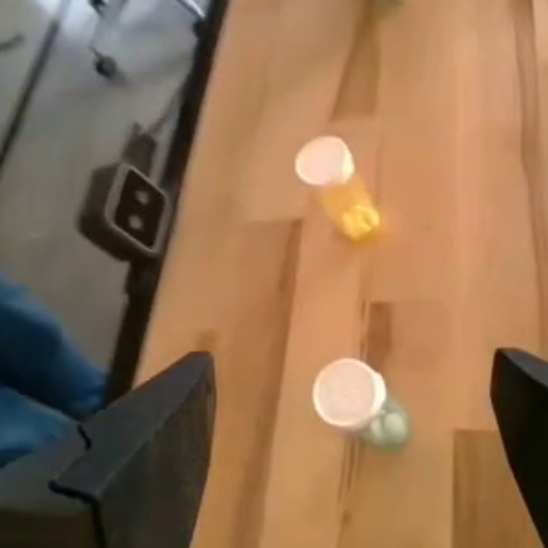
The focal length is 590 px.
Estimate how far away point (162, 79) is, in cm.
176.3
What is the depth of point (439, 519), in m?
0.250
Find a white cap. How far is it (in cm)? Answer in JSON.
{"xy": [350, 392], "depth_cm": 22.2}
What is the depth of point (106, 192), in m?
0.342
